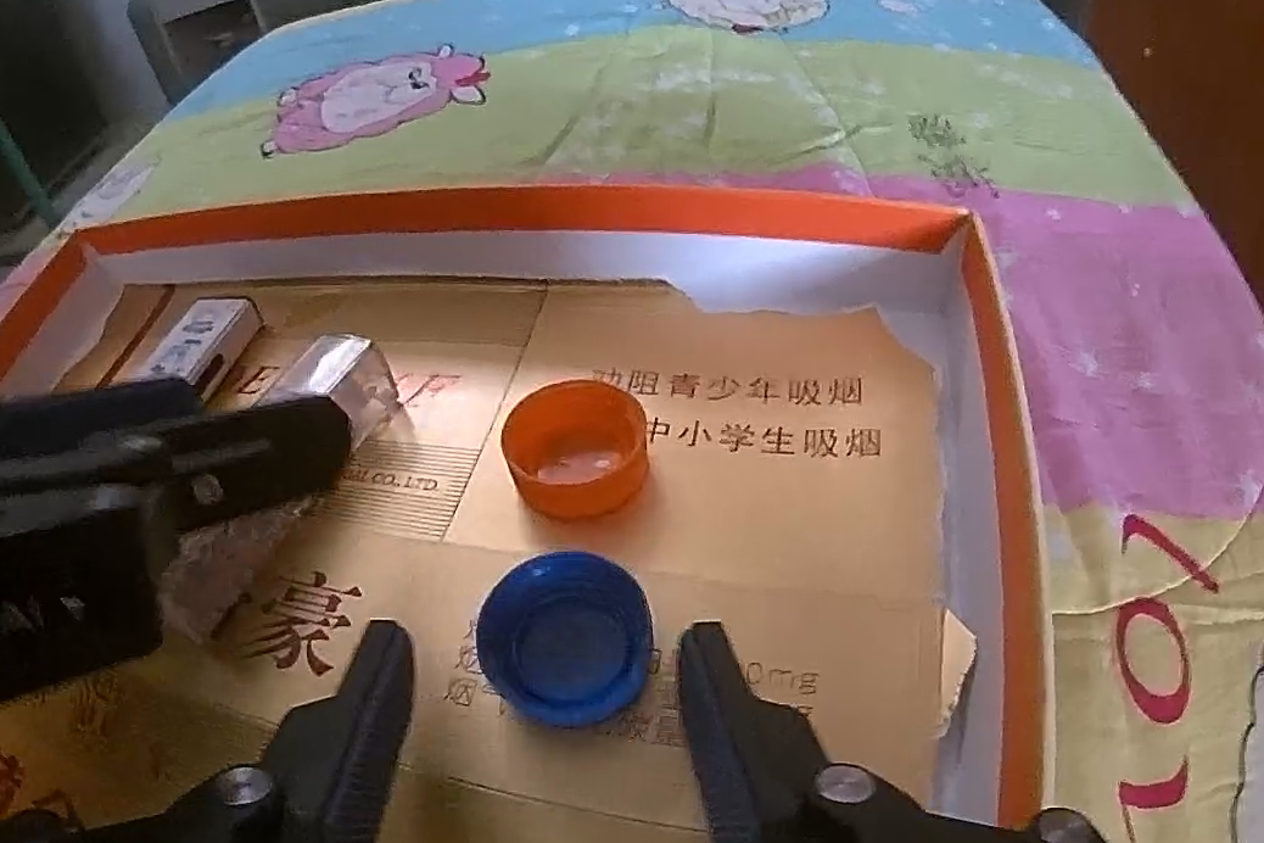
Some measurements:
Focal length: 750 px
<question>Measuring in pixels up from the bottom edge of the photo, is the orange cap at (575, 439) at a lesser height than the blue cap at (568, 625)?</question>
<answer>No</answer>
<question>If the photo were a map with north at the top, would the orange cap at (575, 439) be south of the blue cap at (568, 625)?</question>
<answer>No</answer>
